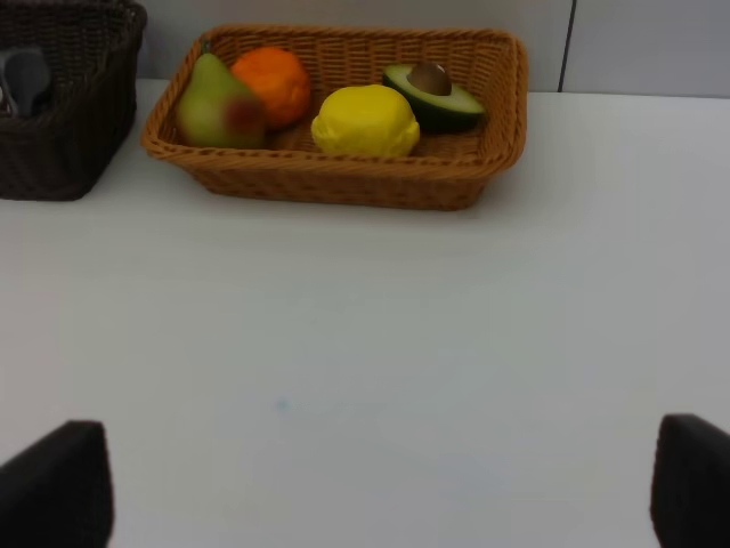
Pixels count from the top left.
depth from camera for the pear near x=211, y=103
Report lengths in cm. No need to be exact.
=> 53 centimeters.
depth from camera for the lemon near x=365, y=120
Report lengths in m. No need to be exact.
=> 0.53 meters.
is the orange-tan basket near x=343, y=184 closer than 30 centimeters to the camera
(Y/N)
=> N.
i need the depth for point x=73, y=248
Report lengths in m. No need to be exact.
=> 0.55 meters.
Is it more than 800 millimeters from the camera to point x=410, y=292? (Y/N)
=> N.
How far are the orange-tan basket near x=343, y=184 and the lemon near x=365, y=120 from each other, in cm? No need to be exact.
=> 5 centimeters.
